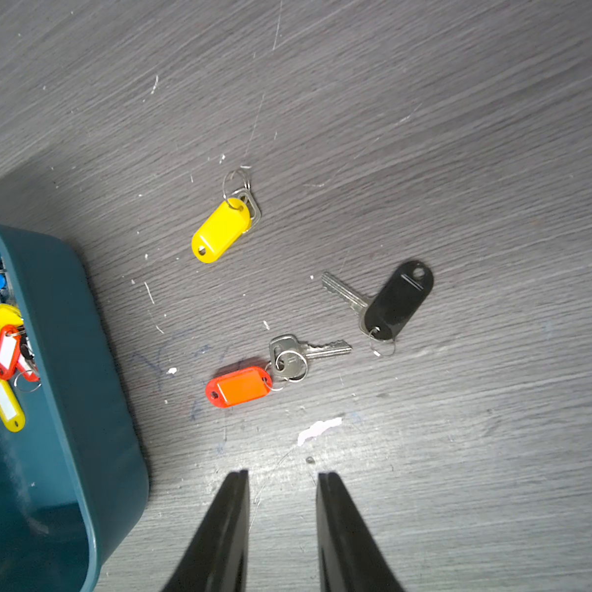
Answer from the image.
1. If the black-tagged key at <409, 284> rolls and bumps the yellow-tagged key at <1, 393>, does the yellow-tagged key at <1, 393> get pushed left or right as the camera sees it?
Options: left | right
left
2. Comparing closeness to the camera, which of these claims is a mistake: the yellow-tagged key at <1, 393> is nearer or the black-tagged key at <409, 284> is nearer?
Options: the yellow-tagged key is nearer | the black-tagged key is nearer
the yellow-tagged key is nearer
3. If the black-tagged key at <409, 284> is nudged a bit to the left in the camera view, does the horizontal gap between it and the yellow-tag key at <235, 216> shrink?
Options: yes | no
yes
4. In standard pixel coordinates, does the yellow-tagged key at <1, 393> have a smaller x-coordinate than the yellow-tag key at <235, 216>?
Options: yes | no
yes
